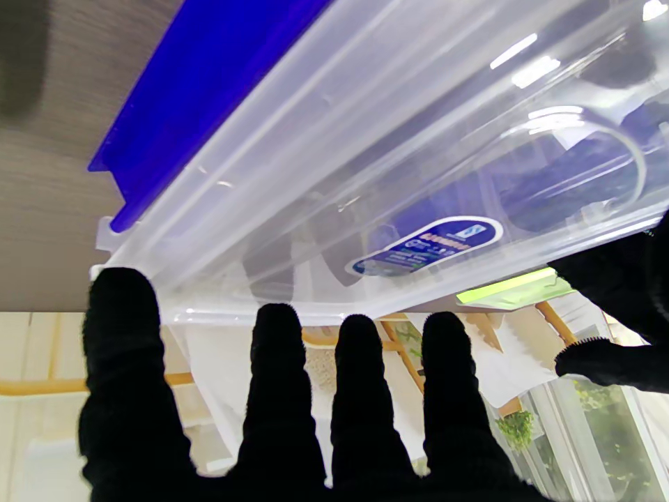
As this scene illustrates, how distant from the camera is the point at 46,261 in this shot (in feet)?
0.778

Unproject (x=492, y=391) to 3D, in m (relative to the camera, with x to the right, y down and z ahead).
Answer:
(0.308, 0.274, 0.739)

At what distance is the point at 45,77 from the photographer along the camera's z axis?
12.3 cm

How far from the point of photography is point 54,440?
0.299 m

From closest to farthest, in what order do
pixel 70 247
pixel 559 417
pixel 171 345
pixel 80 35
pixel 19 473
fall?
1. pixel 80 35
2. pixel 70 247
3. pixel 19 473
4. pixel 171 345
5. pixel 559 417

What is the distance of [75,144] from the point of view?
15.3 centimetres

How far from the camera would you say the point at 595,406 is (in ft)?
2.599

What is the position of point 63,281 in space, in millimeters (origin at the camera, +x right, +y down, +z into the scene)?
(-191, 21, 270)

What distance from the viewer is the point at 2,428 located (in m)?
0.285

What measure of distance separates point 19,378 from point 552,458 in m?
0.874

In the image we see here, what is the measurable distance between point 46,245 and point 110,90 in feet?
0.439

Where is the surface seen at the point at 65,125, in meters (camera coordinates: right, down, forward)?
(-0.101, -0.047, 0.143)

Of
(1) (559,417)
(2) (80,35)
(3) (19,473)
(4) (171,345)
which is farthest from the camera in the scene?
(1) (559,417)

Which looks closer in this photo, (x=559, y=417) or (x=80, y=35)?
(x=80, y=35)

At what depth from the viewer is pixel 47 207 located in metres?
0.188

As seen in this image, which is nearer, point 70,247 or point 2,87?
point 2,87

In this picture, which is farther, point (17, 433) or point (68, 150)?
point (17, 433)

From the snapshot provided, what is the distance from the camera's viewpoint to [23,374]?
0.299 metres

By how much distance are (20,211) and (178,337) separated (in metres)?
0.258

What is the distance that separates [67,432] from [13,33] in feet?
1.007

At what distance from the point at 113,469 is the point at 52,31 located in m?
0.119

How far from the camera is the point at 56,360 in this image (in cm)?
31.3
